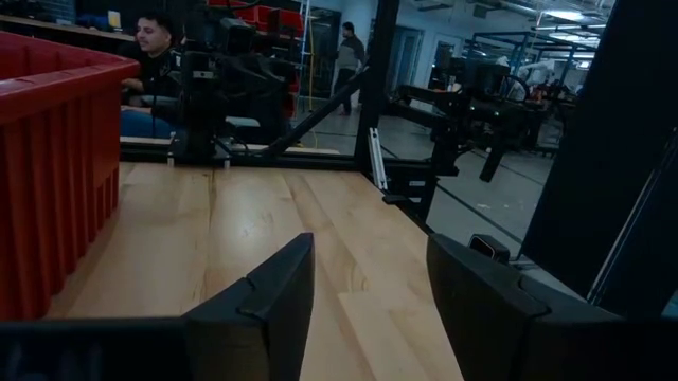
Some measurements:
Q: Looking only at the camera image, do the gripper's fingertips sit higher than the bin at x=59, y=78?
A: No.
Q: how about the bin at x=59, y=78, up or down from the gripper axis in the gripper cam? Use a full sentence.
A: To aim directly at the bin at x=59, y=78, the end effector must shift, in its own camera frame, up.
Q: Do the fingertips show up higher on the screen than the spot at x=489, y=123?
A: No.
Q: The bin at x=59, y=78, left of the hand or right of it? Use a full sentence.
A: With the gripper as reference, the bin at x=59, y=78 sits to the left.
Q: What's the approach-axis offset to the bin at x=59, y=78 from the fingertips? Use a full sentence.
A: The remaining forward travel before the fingers are even with the bin at x=59, y=78 is 16.4 centimetres.
